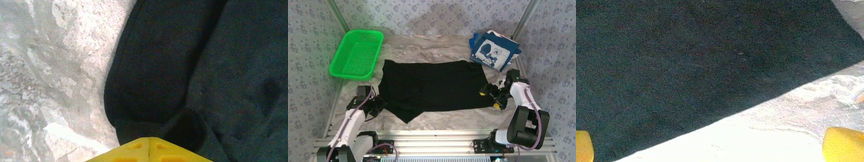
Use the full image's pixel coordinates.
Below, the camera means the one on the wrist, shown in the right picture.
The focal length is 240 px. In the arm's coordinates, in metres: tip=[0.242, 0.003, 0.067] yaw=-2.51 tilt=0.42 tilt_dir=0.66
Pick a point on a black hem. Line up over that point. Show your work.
Black hem: pixel (705, 119)
Spot straight below the gripper: (746, 71)
Offset right in the image ≈ -0.027 m
Offset up in the image ≈ -0.047 m
Image right, in the arm's axes = (cos(yaw), sin(yaw)) = (cos(-2.51), sin(-2.51)) = (-0.807, -0.590)
Image up, in the arm's axes = (-sin(yaw), cos(yaw)) = (0.590, -0.807)
Move = offset right × image right + offset up × image up = -0.027 × (-0.807, -0.590) + (-0.047) × (0.590, -0.807) = (-0.006, 0.054) m
New position = tip + move = (0.242, 0.003) + (-0.006, 0.054) = (0.236, 0.057) m
Distance to move = √((-0.006)² + 0.054²) = 0.054 m
Lined up before moving (within 0.02 m)? 0.054 ≥ 0.02, so no
